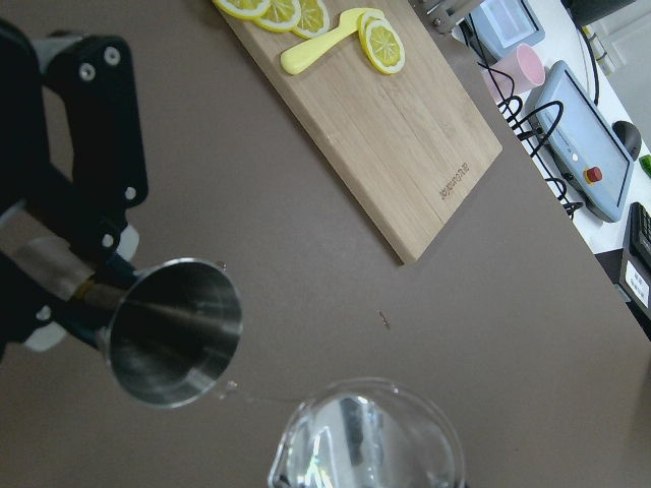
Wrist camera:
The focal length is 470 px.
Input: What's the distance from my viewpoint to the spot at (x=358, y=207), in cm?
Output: About 45.5 cm
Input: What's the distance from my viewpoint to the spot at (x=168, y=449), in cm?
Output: About 30.9 cm
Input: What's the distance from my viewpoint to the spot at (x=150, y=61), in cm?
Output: About 36.7 cm
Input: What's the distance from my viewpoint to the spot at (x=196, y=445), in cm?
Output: About 32.0 cm
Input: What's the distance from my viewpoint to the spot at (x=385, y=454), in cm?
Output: About 13.9 cm
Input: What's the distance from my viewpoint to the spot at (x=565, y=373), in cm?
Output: About 58.3 cm
